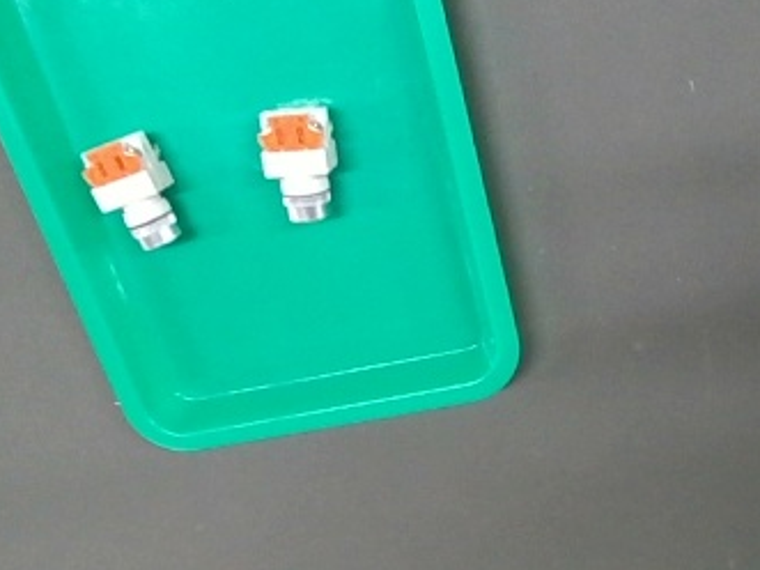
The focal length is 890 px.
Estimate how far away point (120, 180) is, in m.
0.505
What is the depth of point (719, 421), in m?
0.588
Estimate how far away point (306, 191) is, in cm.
50.9
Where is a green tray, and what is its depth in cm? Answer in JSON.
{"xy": [285, 322], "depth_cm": 57.1}
